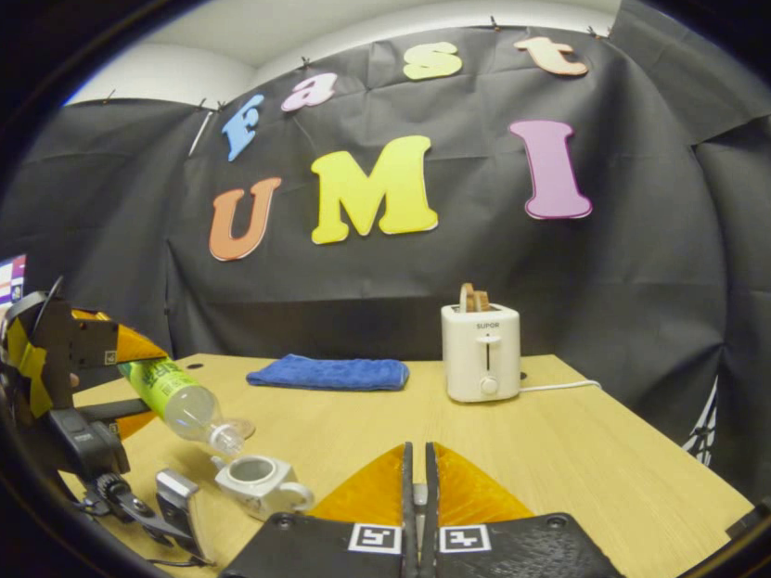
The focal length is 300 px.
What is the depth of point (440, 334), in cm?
70.7
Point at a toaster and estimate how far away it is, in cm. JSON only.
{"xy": [481, 334], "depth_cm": 44.7}
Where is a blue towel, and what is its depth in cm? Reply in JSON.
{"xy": [295, 371], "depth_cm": 60.5}
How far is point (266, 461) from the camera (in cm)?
20.1
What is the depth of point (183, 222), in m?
0.83
